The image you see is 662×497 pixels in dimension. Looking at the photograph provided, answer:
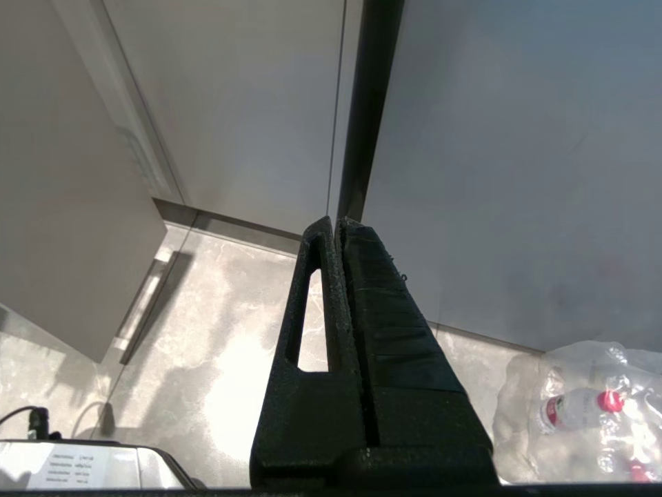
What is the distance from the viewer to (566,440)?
2.509 ft

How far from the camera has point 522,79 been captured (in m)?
0.37

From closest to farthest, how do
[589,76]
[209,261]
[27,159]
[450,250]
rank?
[589,76], [27,159], [450,250], [209,261]

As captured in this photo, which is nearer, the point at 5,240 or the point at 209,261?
the point at 5,240

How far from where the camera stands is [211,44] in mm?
522

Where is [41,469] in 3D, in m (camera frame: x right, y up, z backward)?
(-0.377, -0.288, -0.549)

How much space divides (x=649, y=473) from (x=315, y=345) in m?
0.56

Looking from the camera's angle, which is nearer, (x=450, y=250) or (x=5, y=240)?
(x=5, y=240)

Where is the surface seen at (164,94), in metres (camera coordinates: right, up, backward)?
(-0.237, 0.219, -0.615)

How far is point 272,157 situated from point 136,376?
49.5 centimetres

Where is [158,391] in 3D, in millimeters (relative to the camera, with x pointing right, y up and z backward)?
(-324, -269, -811)

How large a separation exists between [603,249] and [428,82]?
1.005ft

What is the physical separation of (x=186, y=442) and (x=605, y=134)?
76.9 centimetres

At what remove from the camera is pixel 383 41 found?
39.1cm

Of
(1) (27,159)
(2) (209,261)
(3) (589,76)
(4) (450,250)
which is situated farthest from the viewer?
(2) (209,261)

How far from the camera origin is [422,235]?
0.62 meters

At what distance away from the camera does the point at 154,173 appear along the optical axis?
2.646 feet

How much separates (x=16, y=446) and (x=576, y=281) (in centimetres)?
78.7

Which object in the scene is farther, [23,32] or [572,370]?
[572,370]

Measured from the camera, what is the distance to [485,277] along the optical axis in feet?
2.20

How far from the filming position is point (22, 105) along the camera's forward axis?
45.8 centimetres

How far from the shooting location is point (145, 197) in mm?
741

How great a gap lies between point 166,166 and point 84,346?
1.095 feet
